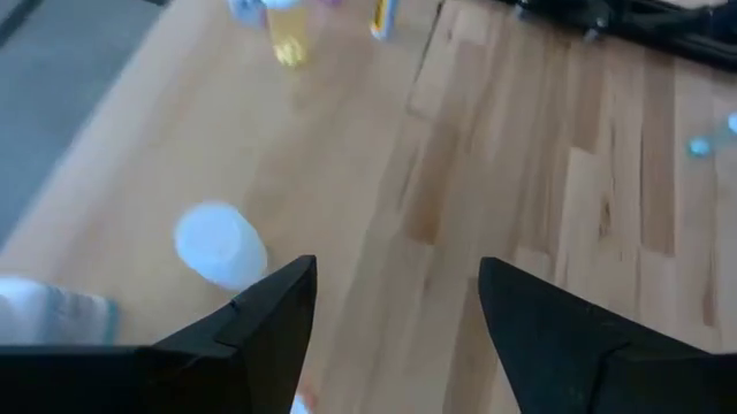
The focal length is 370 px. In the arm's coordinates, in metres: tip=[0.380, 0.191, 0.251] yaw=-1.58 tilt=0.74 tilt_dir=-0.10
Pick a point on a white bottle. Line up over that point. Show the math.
White bottle: pixel (50, 315)
Spot straight below the gripper: (360, 334)
Offset right in the picture ~ -0.140 m
Offset up in the picture ~ -0.006 m, after correcting for the viewing angle (in raw pixels, the point is above the landing spot)
Picture right, in the arm's axes = (cos(yaw), sin(yaw)) = (cos(-1.58), sin(-1.58)) = (-0.009, -1.000)
Picture up, in the arm's axes = (-sin(yaw), cos(yaw)) = (1.000, -0.009)
Move = offset right * picture right + offset up * picture up = -0.140 * (-0.009, -1.000) + (-0.006) * (1.000, -0.009) = (-0.005, 0.140) m
New position = tip + move = (0.380, 0.191) + (-0.005, 0.140) = (0.375, 0.331) m
Distance to move = sqrt((-0.005)**2 + 0.140**2) = 0.140 m
Lined up before the move (within 0.02 m)? 0.140 >= 0.02, so no
